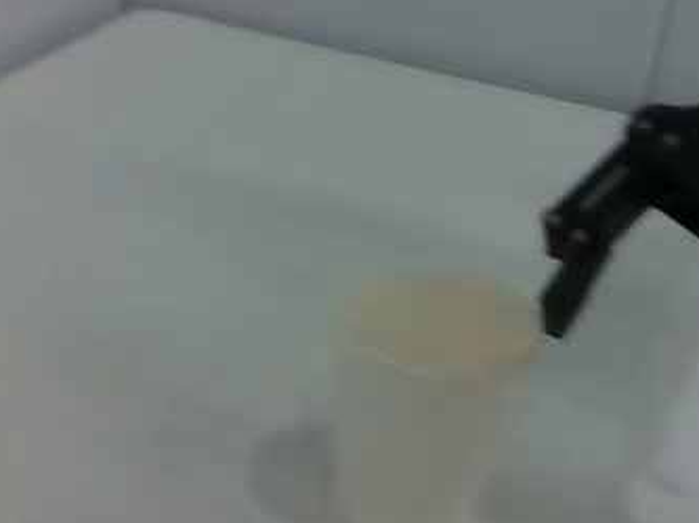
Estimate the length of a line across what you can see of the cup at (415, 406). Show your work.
Actual size ~ 5.8 cm
Endpoints: (336, 372), (496, 441)
Size in the image = sqrt((496 - 336)**2 + (441 - 372)**2) = 174 px
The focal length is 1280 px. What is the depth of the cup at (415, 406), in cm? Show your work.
Depth = focal length * actual size / size in the image = 1280 * 5.8 / 174 = 42.7 cm
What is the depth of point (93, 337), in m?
0.534
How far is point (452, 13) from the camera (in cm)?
88.4
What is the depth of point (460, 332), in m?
0.460
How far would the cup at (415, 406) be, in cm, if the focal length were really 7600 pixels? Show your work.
Depth = focal length * actual size / size in the image = 7600 * 5.8 / 174 = 253.3 cm
